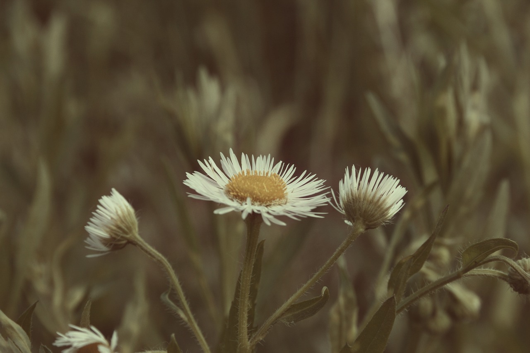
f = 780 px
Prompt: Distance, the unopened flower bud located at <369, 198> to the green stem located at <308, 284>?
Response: ~0.015 m

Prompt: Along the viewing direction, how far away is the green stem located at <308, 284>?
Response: ~0.108 m

